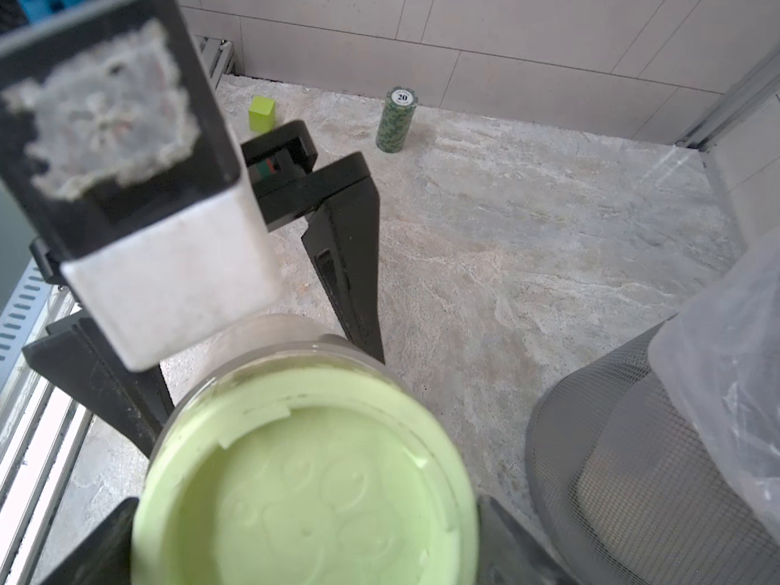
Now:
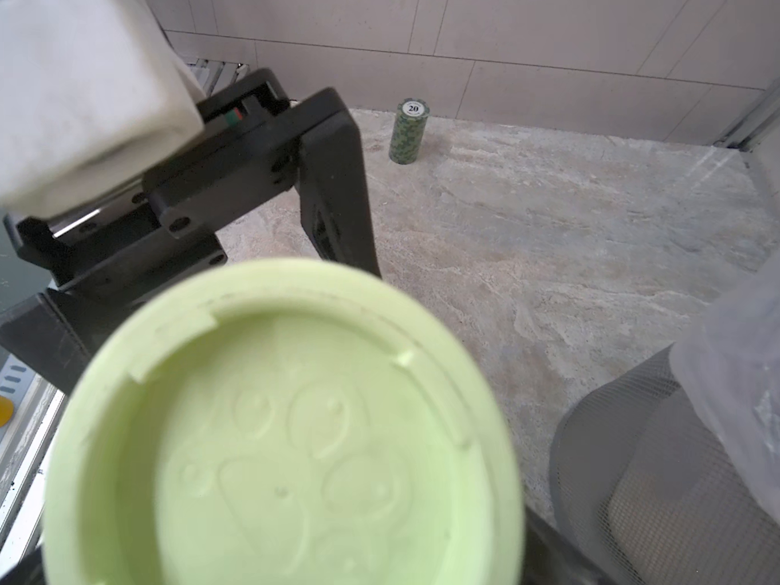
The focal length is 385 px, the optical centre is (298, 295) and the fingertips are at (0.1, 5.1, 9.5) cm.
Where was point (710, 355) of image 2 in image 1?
[687, 349]
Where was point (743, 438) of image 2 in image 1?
[713, 425]
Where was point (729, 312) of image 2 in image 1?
[703, 310]
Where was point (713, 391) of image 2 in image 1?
[688, 382]
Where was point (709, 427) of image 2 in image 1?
[684, 415]
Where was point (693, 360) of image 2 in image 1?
[672, 354]
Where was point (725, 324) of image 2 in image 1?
[700, 321]
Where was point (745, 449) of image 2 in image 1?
[715, 435]
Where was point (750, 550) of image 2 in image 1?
[710, 519]
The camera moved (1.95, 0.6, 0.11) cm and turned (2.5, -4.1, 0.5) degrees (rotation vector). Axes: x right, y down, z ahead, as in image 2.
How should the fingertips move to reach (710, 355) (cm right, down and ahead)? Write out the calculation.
Match in image 1: (687, 349)
Lens distortion: small
With the camera's turn undone = (687, 349) rotated by (-2.5, 4.1, -0.5) degrees = (751, 368)
Parallax in x = 751 - 710 = 41 px
Pixels from centre = 751 - 298 = 453 px
Depth = (focal length × move right - pixels from centre × move ahead) / parallax = (385 × 1.95 - 453 × 0.11) / 41 = (750.75 - 49.83) / 41 = 700.92 / 41 = 17.1 cm
Right of the camera ≈ 18.4 cm
Down from the camera ≈ 2.4 cm
From the fingertips = (right, down, depth) - fingertips = (18.4, 2.4, 17.1) - (0.1, 5.1, 9.5) = (18.3, -2.7, 7.6) cm
Is that point where the fingertips would close? no
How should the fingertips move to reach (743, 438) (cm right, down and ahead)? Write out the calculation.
Match in image 1: (713, 425)
Lens distortion: small
With the camera's turn undone = (713, 425) rotated by (-2.5, 4.1, -0.5) degrees = (787, 452)
Parallax in x = 787 - 743 = 44 px
Pixels from centre = 787 - 298 = 489 px
Depth = (focal length × move right - pixels from centre × move ahead) / parallax = (385 × 1.95 - 489 × 0.11) / 44 = (750.75 - 53.79) / 44 = 696.96 / 44 = 15.8 cm
Right of the camera ≈ 18.3 cm
Down from the camera ≈ 5.4 cm
From the fingertips = (right, down, depth) - fingertips = (18.3, 5.4, 15.8) - (0.1, 5.1, 9.5) = (18.2, 0.3, 6.3) cm
Is that point where the fingertips would close? no
